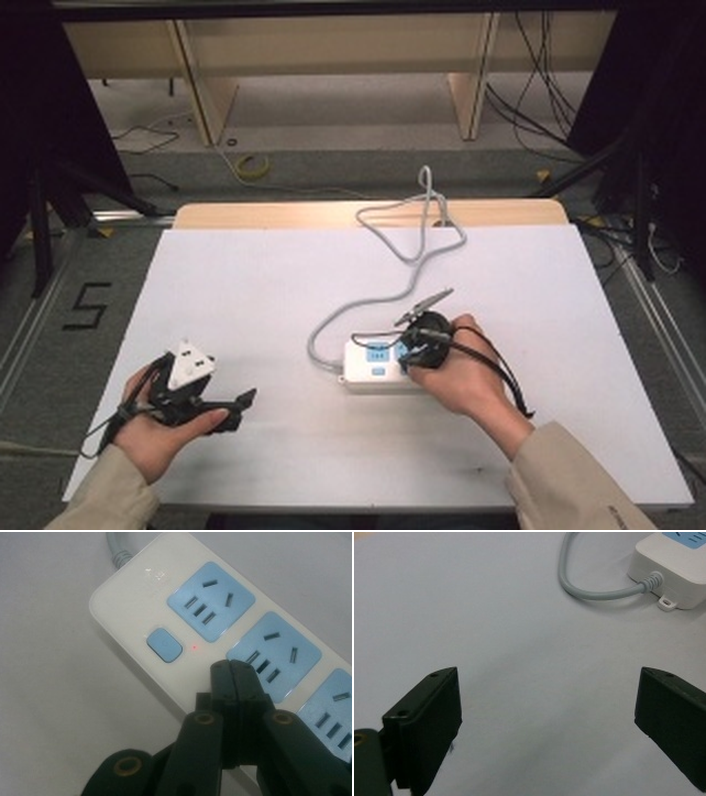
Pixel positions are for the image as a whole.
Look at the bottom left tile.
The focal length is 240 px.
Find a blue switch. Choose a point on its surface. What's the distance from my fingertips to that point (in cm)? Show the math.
Where the fingertips would meet: pixel (227, 677), depth: about 11.2 cm
Blue switch: pixel (164, 645), depth: about 11.8 cm
Ahead = object depth - fingertip depth = 11.8 - 11.2 = 0.6 cm
Right of the fingertips: about -3.0 cm
Down from the fingertips: about -1.5 cm
Distance = sqrt(ahead^2 + right^2 + down^2) = sqrt(0.6^2 + (-3.0)^2 + (-1.5)^2) = 3.4 cm
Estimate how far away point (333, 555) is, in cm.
15.9
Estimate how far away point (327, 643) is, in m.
0.146
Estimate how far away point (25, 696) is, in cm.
14.4
